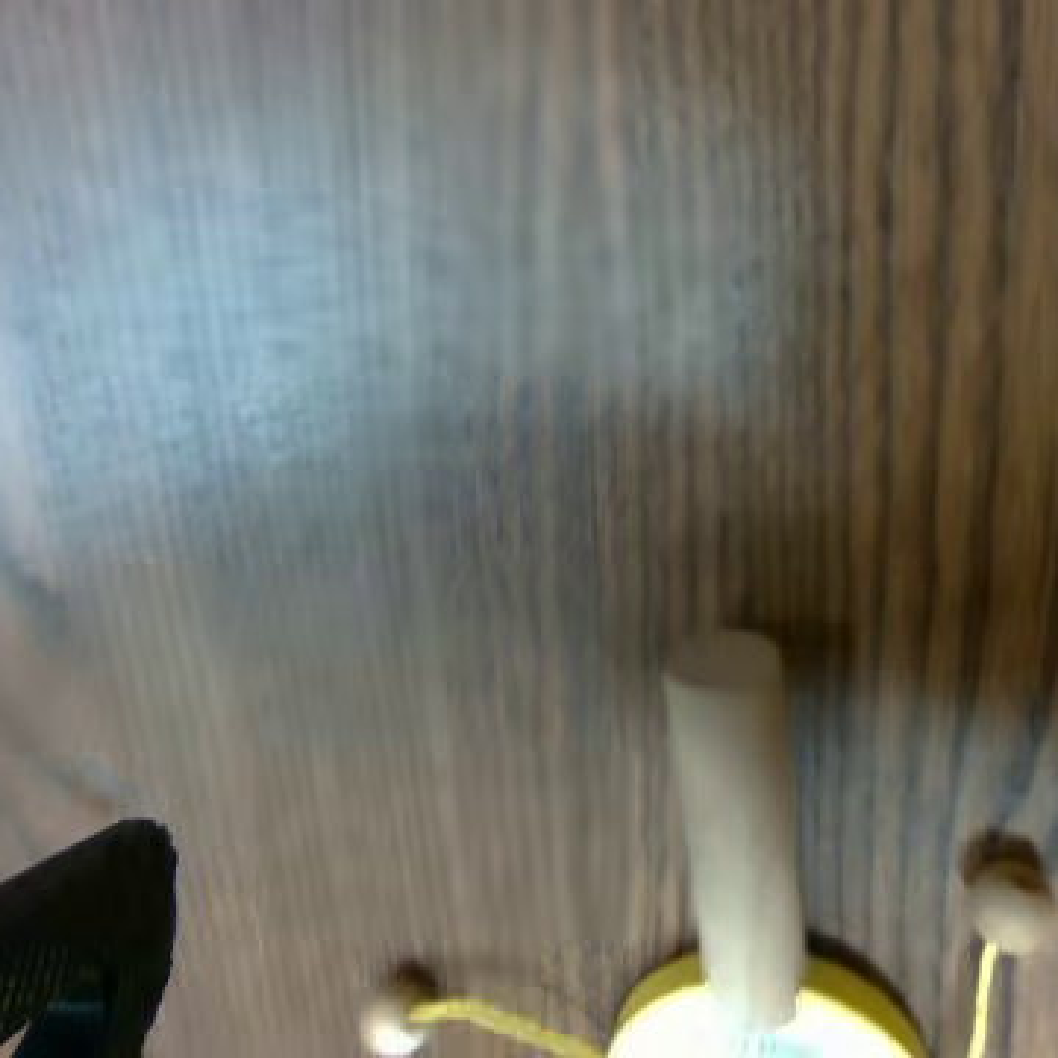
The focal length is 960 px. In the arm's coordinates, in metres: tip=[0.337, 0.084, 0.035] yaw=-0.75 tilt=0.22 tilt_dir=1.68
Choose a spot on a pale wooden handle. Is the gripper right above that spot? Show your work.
Pale wooden handle: at (730, 724)
Going straight down, the gripper lands at: (669, 732)
Error right in the picture ≈ 0.009 m
Error up in the picture ≈ 0.003 m
Picture right, in the arm's axes = (cos(yaw), sin(yaw)) = (cos(-0.75), sin(-0.75)) = (0.732, -0.682)
Picture up, in the arm's axes = (-sin(yaw), cos(yaw)) = (0.682, 0.732)
Move = error right · picture right + error up · picture up = 0.009 · (0.732, -0.682) + 0.003 · (0.682, 0.732) = (0.009, -0.004) m
New position = tip + move = (0.337, 0.084) + (0.009, -0.004) = (0.346, 0.080) m
Distance to move = √(0.009² + (-0.004)²) = 0.010 m
Lined up (within 0.02 m)? 0.010 < 0.02, so yes
